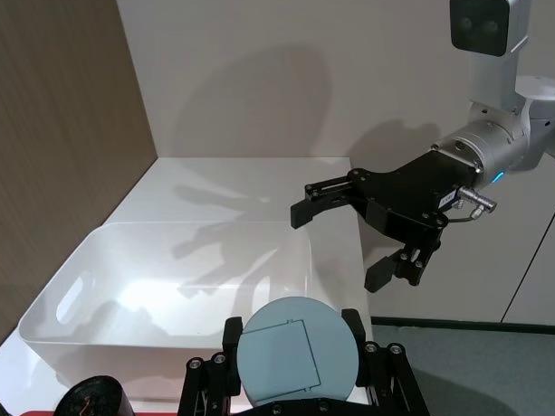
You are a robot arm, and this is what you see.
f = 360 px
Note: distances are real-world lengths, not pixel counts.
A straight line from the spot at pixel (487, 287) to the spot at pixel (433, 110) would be 57.9 cm long.
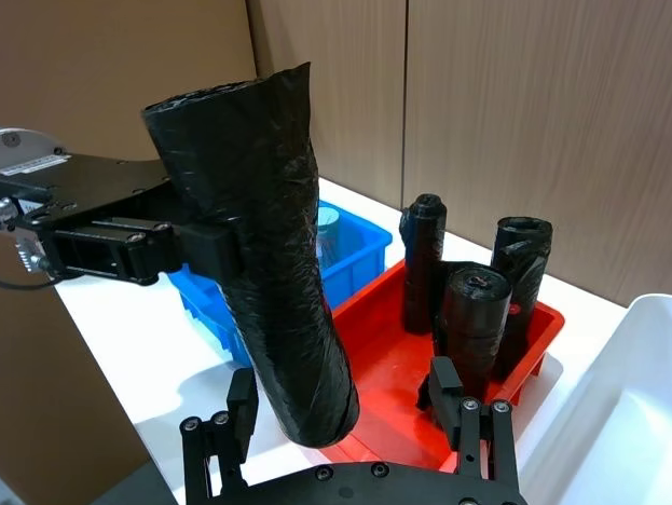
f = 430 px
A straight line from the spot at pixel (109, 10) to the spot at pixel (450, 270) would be 68.3 cm long.
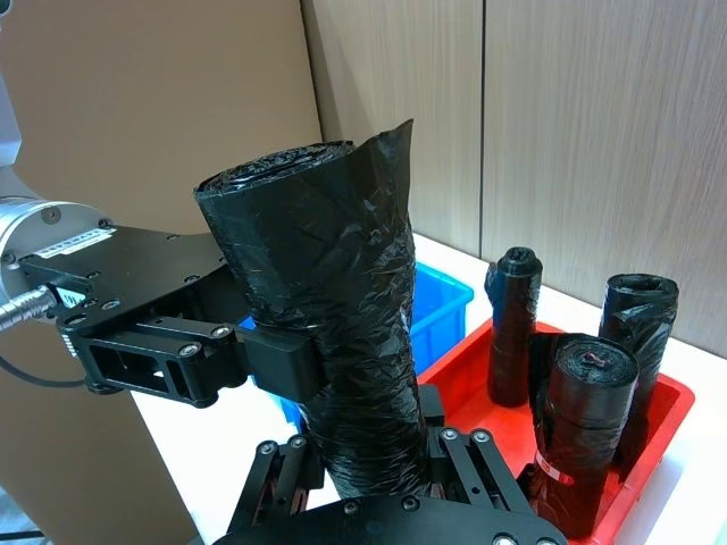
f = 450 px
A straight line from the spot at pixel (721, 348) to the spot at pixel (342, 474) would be 50.0 cm long.
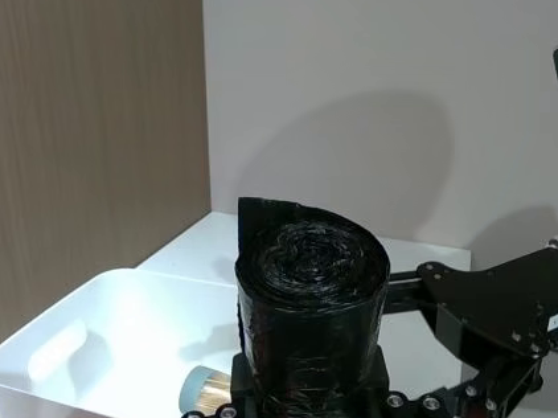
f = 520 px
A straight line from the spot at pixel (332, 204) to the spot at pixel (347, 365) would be 77.3 cm long.
